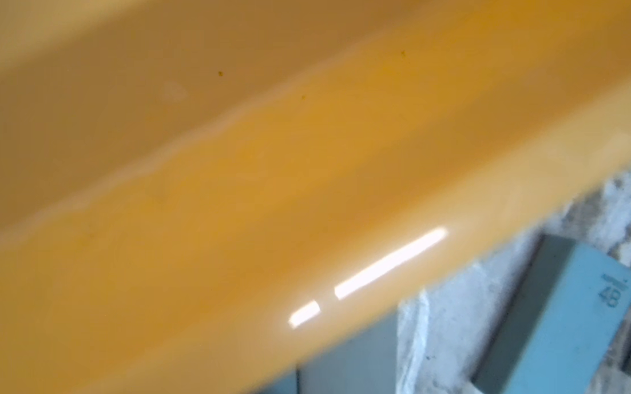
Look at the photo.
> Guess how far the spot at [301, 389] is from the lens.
about 86 millimetres
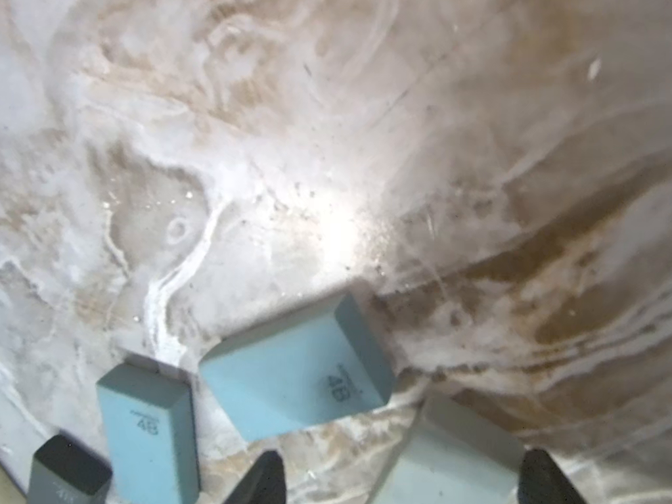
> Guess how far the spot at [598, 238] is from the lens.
about 76 millimetres
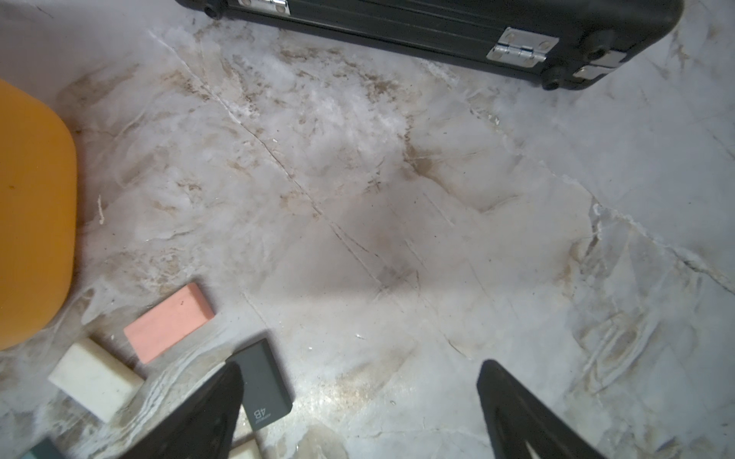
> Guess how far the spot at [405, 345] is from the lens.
about 175 millimetres
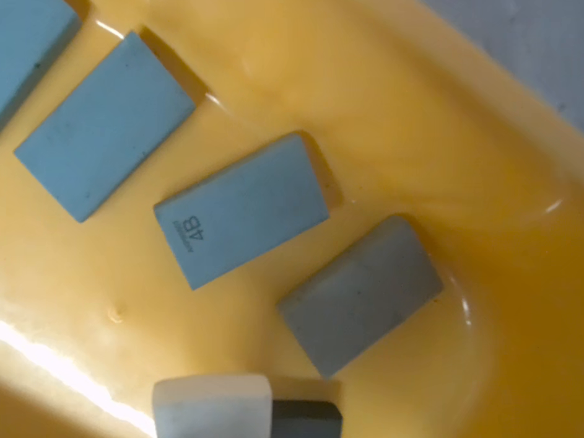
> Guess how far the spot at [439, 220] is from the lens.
about 123 millimetres
